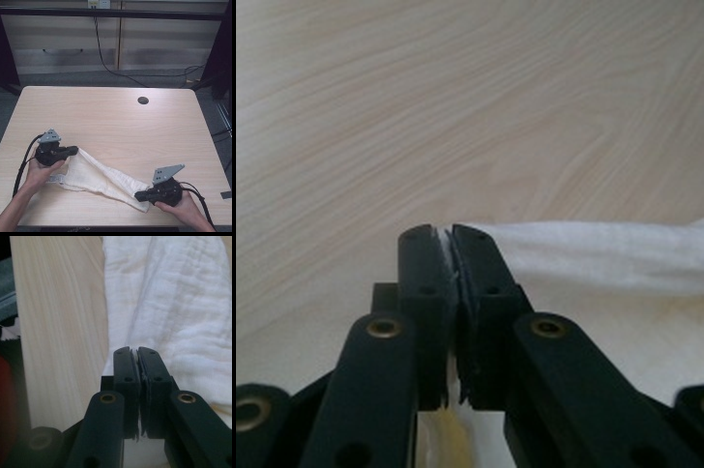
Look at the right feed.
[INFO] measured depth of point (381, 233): 18cm
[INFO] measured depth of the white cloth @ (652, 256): 20cm
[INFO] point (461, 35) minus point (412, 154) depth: 9cm
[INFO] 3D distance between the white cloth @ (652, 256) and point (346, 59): 20cm
